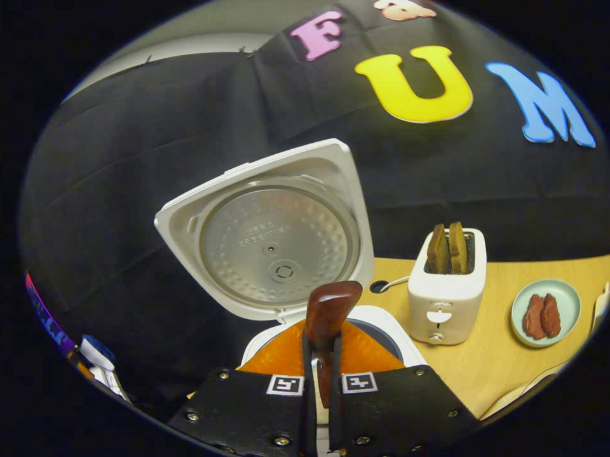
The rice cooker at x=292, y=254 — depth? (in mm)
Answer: About 254 millimeters
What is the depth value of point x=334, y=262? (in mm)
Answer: About 260 millimeters
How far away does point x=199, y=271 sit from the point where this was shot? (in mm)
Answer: About 240 millimeters
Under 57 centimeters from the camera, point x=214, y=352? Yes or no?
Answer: No
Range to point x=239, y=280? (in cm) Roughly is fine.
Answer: About 27 centimeters
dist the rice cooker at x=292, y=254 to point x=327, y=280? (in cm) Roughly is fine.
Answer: About 7 centimeters
